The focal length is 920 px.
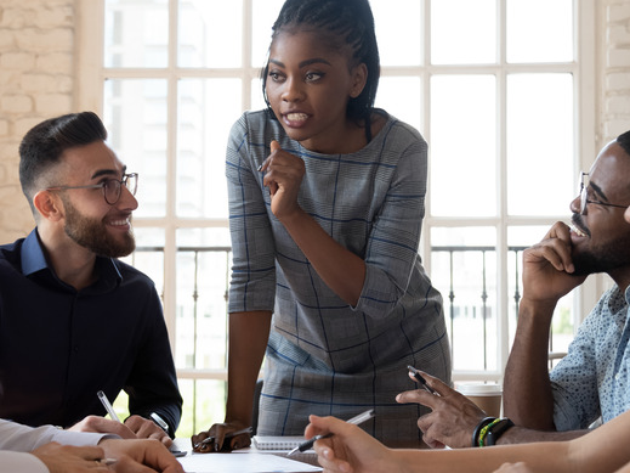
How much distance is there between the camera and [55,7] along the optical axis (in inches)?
158

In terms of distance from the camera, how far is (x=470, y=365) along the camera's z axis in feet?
13.6

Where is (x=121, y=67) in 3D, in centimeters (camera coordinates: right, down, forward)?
(-86, -76, 410)

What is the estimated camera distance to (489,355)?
4.09 metres

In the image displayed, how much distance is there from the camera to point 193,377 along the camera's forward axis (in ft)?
13.3

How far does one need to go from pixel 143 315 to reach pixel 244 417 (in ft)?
1.83

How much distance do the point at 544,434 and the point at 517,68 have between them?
2749 mm

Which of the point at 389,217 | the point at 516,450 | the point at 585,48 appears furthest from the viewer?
the point at 585,48

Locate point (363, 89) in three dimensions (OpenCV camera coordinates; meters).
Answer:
(0.10, -0.30, 1.89)

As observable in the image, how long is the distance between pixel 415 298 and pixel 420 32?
2328mm

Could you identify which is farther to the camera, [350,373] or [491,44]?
[491,44]

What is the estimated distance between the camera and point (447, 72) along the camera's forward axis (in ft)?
13.1

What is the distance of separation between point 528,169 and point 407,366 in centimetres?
227

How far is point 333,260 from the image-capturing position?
171cm

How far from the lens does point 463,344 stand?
165 inches

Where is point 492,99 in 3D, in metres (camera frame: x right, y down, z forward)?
(0.77, -0.60, 4.02)

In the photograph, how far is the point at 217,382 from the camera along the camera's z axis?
4280mm

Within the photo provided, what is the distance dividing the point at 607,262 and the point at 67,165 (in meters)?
1.28

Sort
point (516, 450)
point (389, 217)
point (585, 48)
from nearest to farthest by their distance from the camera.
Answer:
point (516, 450) → point (389, 217) → point (585, 48)

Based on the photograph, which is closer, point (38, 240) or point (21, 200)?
point (38, 240)

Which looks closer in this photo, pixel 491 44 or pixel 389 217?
pixel 389 217

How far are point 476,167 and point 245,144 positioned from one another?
2313mm

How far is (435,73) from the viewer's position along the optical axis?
4.02m
